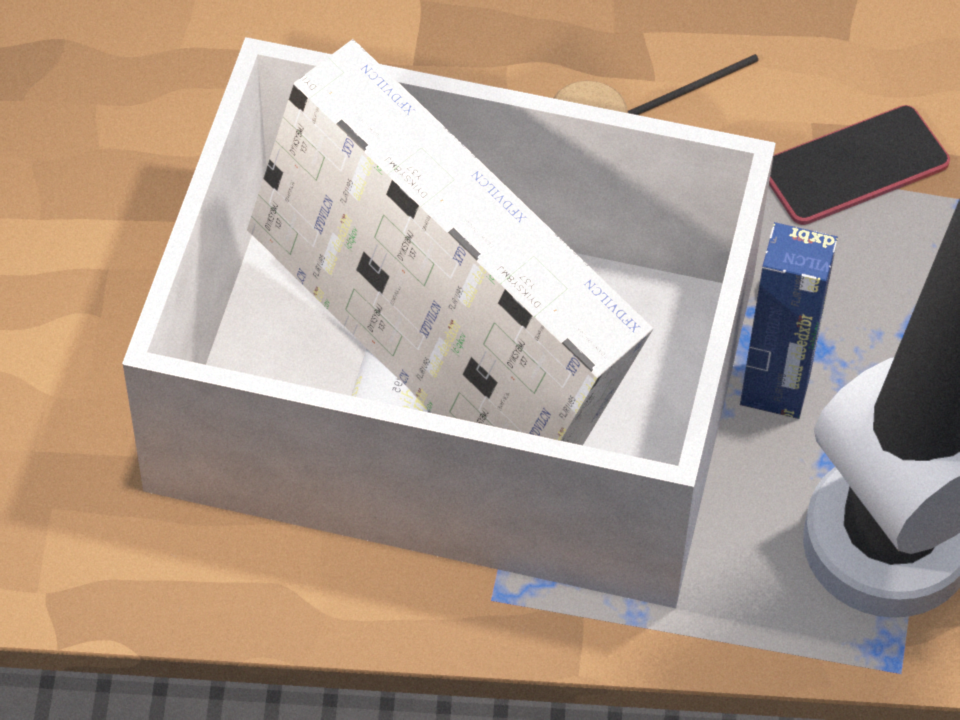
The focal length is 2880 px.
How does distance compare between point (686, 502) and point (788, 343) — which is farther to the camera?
point (788, 343)

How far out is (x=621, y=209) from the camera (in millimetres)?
2177

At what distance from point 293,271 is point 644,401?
282mm

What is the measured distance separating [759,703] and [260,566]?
0.37 metres

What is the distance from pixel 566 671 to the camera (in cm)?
203.9

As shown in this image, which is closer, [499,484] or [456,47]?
[499,484]

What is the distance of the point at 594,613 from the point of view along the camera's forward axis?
206.5 cm

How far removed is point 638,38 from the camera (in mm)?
2362

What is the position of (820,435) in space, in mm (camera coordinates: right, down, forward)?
(237, 52, 1999)

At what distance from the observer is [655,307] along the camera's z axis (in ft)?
7.25

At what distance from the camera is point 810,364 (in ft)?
6.89

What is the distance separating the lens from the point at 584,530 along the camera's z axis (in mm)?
2009

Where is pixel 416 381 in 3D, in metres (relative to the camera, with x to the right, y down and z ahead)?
(-0.046, 0.016, 2.078)

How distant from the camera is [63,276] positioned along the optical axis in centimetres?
222.3

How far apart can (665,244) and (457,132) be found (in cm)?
18.6

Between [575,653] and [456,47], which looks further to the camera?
[456,47]

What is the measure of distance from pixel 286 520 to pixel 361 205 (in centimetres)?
26.0
